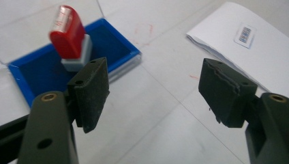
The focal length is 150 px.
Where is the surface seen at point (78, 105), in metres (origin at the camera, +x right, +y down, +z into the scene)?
(-0.035, 0.012, 0.077)

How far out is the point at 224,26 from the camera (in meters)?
0.22

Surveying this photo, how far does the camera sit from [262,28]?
22.3 centimetres

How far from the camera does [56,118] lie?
0.200ft

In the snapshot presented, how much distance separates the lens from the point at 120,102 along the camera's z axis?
0.562 feet

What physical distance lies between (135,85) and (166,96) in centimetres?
4.0

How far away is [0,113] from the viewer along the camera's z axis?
6.25 inches

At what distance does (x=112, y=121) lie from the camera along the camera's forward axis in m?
0.16

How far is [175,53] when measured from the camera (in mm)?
210

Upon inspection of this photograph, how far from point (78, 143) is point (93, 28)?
149 mm

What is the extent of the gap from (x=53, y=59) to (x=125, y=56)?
88 millimetres

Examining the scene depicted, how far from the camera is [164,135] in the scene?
0.16 m

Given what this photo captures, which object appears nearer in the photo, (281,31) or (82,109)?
(82,109)

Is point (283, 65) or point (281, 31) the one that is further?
point (281, 31)

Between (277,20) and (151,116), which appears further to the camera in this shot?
(277,20)

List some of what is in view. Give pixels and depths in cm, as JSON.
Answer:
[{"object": "red stamp", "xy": [70, 37], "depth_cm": 13.5}, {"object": "white sheet", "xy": [269, 51], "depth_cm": 21.0}]

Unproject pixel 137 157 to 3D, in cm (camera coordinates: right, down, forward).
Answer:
(-0.6, 7.4, 14.4)

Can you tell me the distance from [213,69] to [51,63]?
17.8 cm
